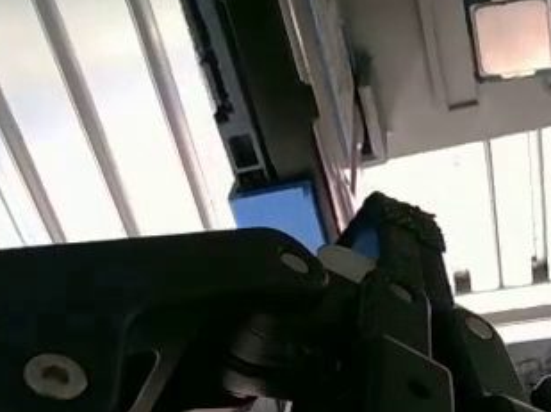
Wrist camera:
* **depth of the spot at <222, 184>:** 35 centimeters
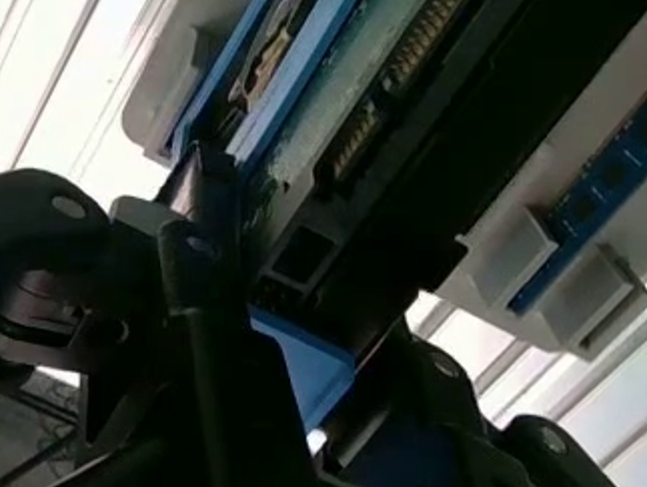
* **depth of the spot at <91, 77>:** 28 centimeters
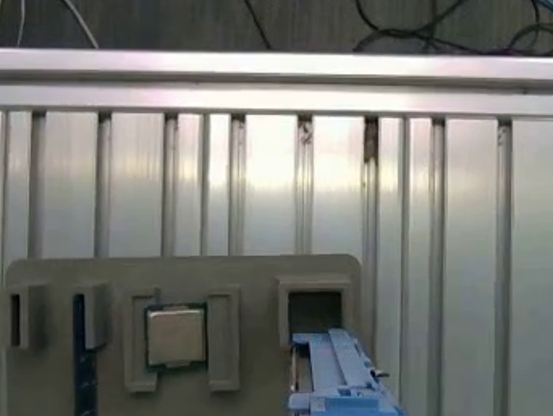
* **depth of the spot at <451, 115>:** 38 centimeters
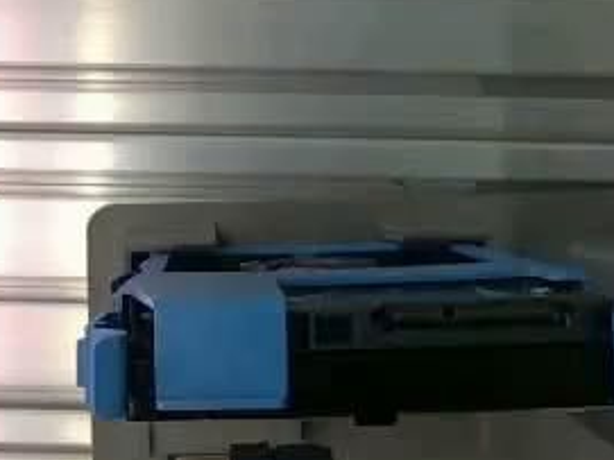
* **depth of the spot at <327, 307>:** 19 centimeters
